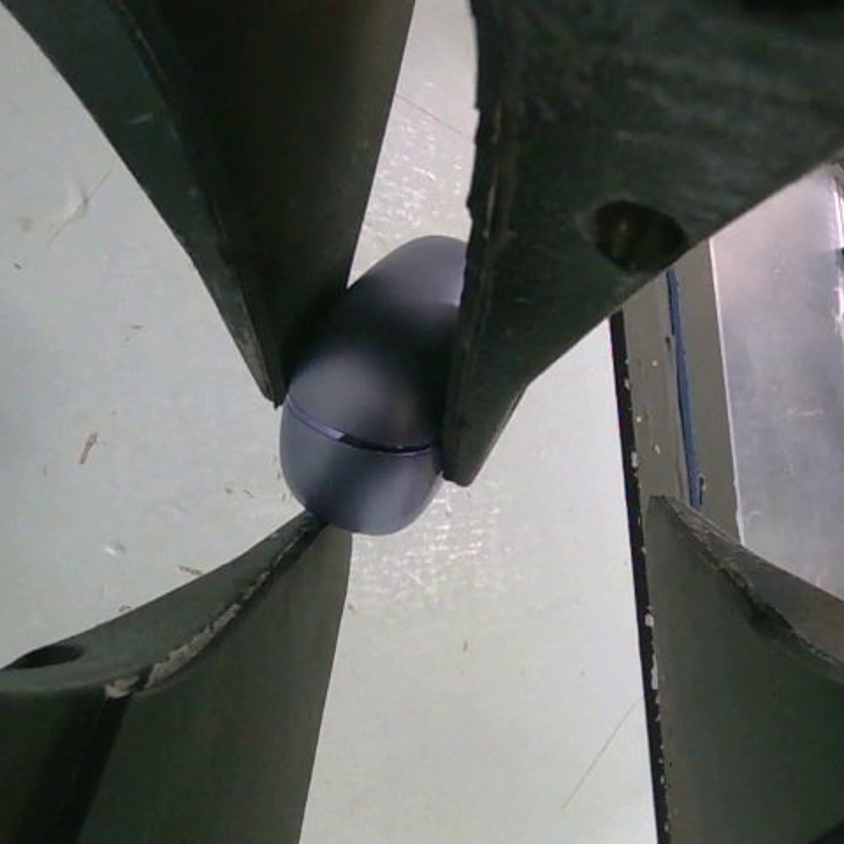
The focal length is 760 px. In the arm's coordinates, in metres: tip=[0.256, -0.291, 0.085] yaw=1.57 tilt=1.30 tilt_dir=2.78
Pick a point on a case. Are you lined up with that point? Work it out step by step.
Case: at (364, 422)
Spot straight below the gripper: (265, 542)
Gap right in the image ~ -0.046 m (measured parallel to the ground, though from here the point appears right of the landing spot)
Gap up in the image ~ 0.008 m
Image right, in the arm's axes = (cos(yaw), sin(yaw)) = (cos(1.57), sin(1.57)) = (0.001, 1.000)
Image up, in the arm's axes = (-sin(yaw), cos(yaw)) = (-1.000, 0.001)
Move = gap right * image right + gap up * image up = -0.046 * (0.001, 1.000) + 0.008 * (-1.000, 0.001) = (-0.008, -0.046) m
New position = tip + move = (0.256, -0.291) + (-0.008, -0.046) = (0.248, -0.337) m
Length of the move = sqrt((-0.008)**2 + (-0.046)**2) = 0.047 m
Lined up (within 0.02 m)? 0.047 >= 0.02, so no
